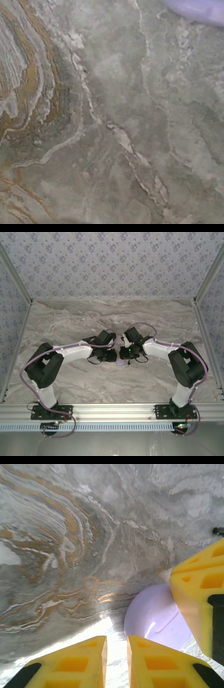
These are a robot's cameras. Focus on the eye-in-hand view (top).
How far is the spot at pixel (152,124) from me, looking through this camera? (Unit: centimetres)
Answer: about 10.1 cm
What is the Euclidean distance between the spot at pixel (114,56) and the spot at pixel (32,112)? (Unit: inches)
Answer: about 1.3 in
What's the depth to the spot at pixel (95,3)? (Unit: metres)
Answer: about 0.104 m
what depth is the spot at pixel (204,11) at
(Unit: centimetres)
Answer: about 9.0 cm
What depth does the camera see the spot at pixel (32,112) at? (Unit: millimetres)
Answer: about 113 mm
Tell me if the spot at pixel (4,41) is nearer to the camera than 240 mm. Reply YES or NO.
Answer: YES
